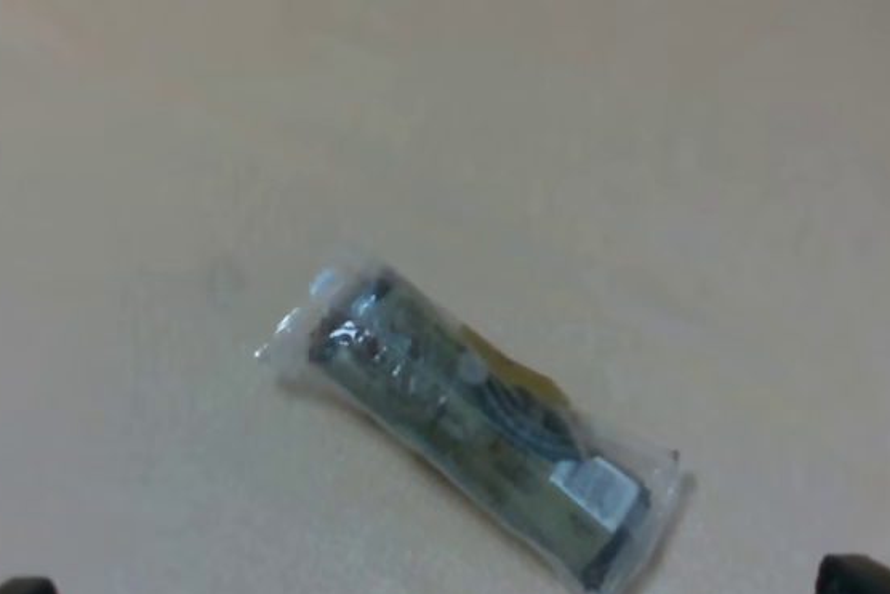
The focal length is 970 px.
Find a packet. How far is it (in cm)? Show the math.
Location: (476, 426)
Edges: (307, 293), (657, 548)
Span in the image = sqrt((657 - 307)^2 + (548 - 293)^2) = 433 px
Real span ≈ 13.6 cm
Distance from the camera = focal length * real span / span in the image = 970 * 13.6 / 433 = 30.5 cm
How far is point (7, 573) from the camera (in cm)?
29.5
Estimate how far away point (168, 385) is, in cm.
30.7
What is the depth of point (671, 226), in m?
0.34
